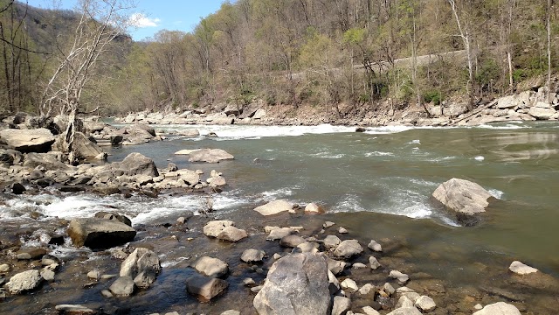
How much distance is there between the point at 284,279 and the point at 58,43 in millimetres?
17723

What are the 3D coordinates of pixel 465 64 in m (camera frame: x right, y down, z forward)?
(17.35, -8.65, 32.75)

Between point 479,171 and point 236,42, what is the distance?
56.7 meters

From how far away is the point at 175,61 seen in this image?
67.2 metres

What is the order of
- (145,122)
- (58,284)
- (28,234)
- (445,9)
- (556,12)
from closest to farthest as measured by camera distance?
(58,284), (28,234), (556,12), (445,9), (145,122)

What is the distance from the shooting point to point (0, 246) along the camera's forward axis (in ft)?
21.2

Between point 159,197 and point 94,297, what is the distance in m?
5.65

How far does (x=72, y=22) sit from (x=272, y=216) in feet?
48.8

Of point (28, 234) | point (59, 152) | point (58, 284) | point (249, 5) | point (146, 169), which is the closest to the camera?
point (58, 284)

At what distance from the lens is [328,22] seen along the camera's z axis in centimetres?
5388

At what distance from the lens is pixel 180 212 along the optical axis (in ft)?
29.7

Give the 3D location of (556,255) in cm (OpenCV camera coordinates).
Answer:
(483, 171, 613)

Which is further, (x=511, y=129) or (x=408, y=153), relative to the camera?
(x=511, y=129)

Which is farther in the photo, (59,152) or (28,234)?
(59,152)

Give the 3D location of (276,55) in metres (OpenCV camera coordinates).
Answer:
(-0.43, -14.18, 49.06)

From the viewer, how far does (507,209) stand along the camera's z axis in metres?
8.34

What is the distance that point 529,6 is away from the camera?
97.1ft

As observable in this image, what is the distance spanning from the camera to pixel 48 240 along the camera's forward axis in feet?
22.4

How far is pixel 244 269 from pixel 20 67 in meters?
31.5

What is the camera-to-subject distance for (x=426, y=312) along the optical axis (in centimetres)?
460

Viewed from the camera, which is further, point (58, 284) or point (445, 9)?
point (445, 9)

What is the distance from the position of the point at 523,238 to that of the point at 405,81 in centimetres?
3021

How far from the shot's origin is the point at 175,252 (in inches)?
261
